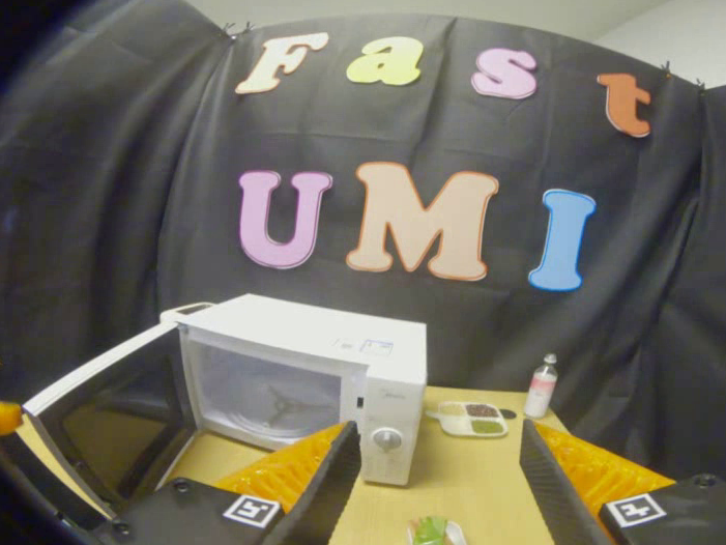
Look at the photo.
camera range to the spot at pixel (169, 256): 102.6 centimetres.
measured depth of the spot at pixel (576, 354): 80.8 centimetres.
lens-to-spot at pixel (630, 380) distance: 78.1 centimetres.
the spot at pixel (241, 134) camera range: 95.1 centimetres.
